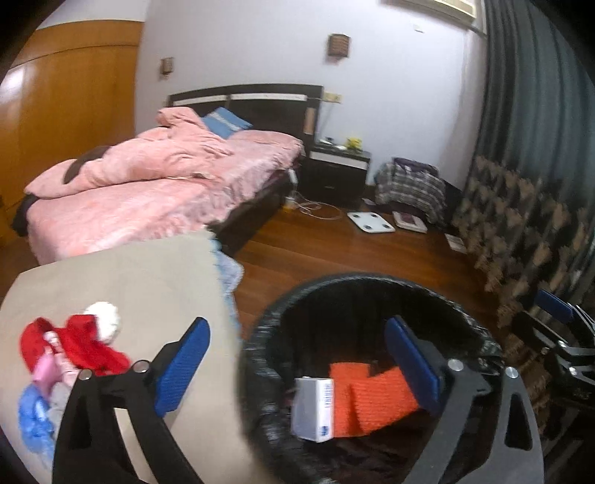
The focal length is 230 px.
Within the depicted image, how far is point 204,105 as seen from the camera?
196.3 cm

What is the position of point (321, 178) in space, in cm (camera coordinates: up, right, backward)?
(61.4, 19.1, -177.8)

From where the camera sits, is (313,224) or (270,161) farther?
(313,224)

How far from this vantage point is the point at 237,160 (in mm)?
1186

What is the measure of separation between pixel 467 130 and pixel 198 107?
2.785 m

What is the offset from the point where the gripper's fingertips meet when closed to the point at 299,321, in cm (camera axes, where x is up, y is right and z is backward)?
(-5.7, 0.3, -17.2)

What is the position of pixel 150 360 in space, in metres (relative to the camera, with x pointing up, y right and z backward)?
(-0.126, -0.174, -0.207)

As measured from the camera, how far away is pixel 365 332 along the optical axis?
0.353m

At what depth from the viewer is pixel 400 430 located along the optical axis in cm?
23.7

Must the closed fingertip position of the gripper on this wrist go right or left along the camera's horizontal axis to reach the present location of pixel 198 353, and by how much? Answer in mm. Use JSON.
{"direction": "left", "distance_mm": 46}

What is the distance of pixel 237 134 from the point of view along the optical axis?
1811 mm

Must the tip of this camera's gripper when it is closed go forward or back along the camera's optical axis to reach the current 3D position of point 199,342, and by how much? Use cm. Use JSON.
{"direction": "back", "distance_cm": 3.5}

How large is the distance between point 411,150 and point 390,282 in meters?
1.911

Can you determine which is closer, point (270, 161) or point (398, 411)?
point (398, 411)

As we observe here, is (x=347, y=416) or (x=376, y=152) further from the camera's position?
(x=376, y=152)

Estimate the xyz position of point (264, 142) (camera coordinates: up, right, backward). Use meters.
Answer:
(0.895, -0.268, -1.668)

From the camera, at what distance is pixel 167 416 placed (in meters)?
0.159

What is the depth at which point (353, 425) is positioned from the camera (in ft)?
0.884

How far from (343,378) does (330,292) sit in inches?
5.70

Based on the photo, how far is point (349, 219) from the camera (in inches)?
66.24

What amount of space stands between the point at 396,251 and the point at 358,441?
1.312 metres

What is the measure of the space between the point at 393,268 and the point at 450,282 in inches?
16.15

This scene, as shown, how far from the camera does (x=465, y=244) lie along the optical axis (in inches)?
59.36

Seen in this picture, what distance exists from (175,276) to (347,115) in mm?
2018

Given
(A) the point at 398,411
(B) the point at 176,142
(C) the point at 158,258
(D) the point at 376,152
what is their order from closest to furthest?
(A) the point at 398,411 < (C) the point at 158,258 < (B) the point at 176,142 < (D) the point at 376,152

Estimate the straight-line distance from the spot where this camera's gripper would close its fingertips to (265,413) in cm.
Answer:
10.6

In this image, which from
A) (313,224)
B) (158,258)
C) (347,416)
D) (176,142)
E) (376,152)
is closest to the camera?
(347,416)
